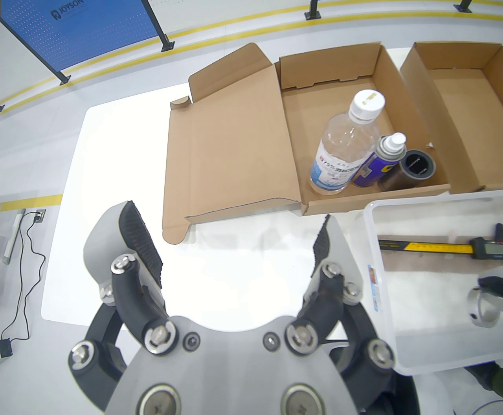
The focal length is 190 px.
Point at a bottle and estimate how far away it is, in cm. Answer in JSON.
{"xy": [351, 134], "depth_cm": 21.2}
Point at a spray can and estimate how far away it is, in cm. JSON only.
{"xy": [390, 150], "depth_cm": 24.6}
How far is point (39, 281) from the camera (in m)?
1.245
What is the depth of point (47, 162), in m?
1.635
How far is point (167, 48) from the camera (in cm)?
187.1
